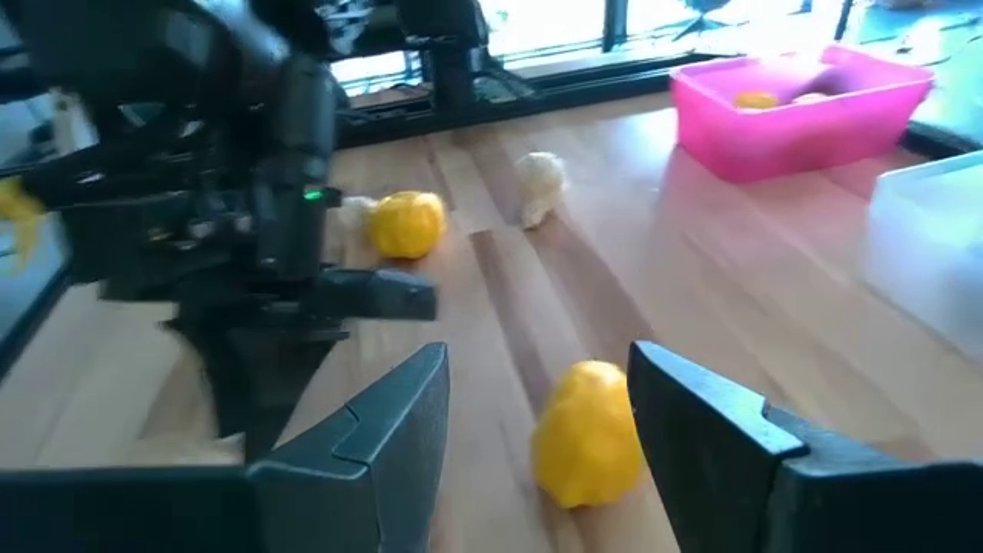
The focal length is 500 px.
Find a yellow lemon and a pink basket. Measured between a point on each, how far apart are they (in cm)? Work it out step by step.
Yellow lemon: at (589, 460), depth ≈ 20.1 cm
Pink basket: at (800, 137), depth ≈ 40.7 cm
Offset across the image ≈ 28.2 cm
Depth offset = 40.7 − 20.1 = 20.6 cm
Straight-line distance = √(offset across the image² + depth offset²) = √(28.2² + 20.6²) = 34.9 cm
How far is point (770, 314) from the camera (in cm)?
30.7
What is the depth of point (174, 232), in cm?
18.1
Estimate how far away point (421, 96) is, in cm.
60.9
